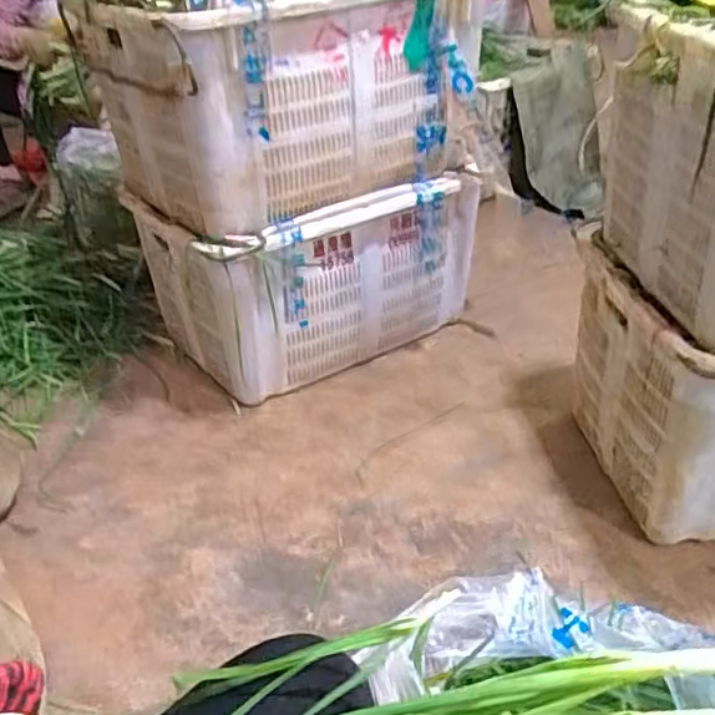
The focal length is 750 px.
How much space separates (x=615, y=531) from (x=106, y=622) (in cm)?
82.6

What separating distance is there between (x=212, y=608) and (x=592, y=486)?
69.4cm

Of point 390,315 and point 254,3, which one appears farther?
point 390,315

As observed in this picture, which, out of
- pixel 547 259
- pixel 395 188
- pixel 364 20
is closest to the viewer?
pixel 364 20

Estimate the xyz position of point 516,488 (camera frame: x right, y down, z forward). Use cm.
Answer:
(27.2, 22.8, 126.8)

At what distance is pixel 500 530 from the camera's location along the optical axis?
1169 mm

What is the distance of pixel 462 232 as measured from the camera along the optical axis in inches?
64.56

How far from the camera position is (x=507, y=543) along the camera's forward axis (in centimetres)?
115.0

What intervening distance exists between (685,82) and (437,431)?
739 mm

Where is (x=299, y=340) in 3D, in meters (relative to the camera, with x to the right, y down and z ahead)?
(-0.118, -0.029, 1.516)

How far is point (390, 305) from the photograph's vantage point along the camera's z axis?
1607mm

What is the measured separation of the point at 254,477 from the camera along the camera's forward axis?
4.382ft

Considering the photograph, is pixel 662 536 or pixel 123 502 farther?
pixel 123 502

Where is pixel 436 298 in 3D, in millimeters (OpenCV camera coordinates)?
(172, -123, 1673)

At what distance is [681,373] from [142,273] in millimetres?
1416

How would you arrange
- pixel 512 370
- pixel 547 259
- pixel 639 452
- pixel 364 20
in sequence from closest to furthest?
pixel 639 452, pixel 364 20, pixel 512 370, pixel 547 259

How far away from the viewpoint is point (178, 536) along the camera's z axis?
122.7cm

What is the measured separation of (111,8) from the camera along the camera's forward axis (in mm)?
1232

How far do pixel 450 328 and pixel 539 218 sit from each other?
0.749 metres

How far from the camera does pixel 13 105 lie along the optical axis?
2484 millimetres

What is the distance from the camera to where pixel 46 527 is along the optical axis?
1262 millimetres

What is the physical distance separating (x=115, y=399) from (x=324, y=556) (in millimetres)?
654
